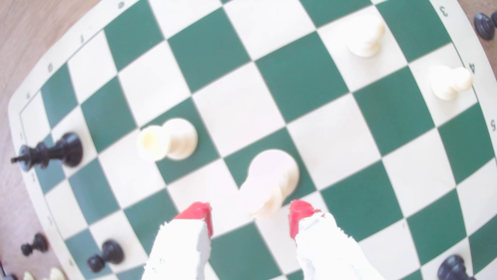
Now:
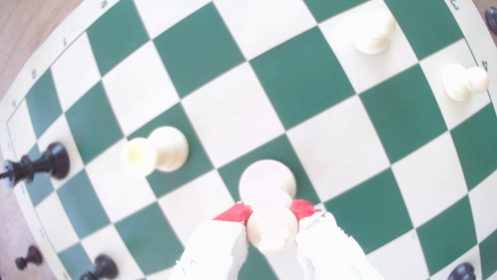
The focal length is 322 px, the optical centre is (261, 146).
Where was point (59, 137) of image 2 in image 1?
[74, 127]
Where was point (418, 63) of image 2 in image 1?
[407, 65]
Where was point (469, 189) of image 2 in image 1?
[457, 183]
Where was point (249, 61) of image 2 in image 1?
[255, 61]
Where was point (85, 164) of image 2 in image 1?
[98, 153]
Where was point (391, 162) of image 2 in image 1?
[382, 155]
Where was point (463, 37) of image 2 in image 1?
[451, 42]
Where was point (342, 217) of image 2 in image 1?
[337, 205]
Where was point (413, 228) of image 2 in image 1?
[403, 217]
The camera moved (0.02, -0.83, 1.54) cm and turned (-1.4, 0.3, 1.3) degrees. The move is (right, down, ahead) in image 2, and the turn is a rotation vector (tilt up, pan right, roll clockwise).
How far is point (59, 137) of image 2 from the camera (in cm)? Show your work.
In image 1: (74, 127)
Lens distortion: too large to triangulate
Estimated depth ≈ 16.0 cm
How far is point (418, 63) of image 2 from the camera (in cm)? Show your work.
In image 1: (407, 65)
Lens distortion: too large to triangulate
Estimated depth ≈ 13.1 cm
